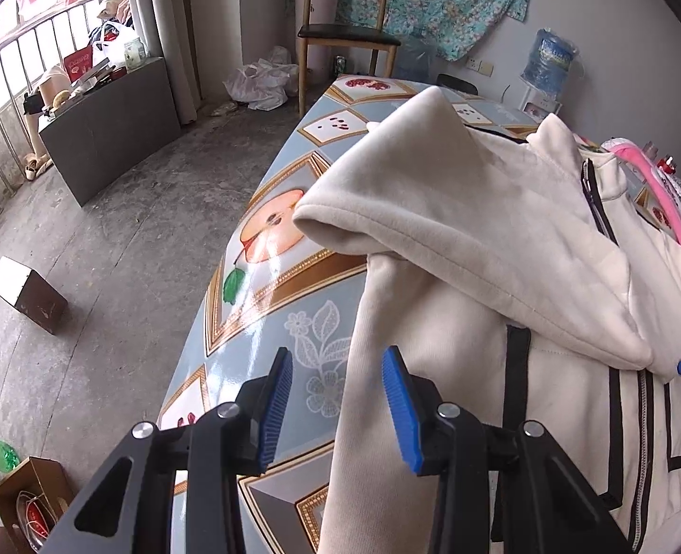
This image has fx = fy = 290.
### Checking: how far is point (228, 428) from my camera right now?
Its depth is about 67 millimetres.

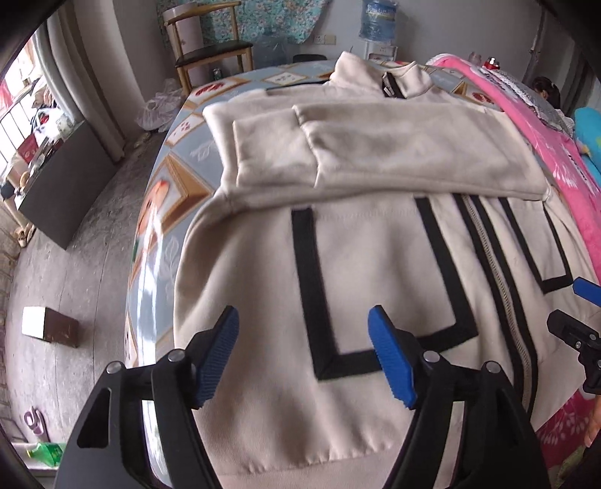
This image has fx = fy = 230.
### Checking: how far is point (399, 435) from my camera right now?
Its depth is about 92 millimetres.

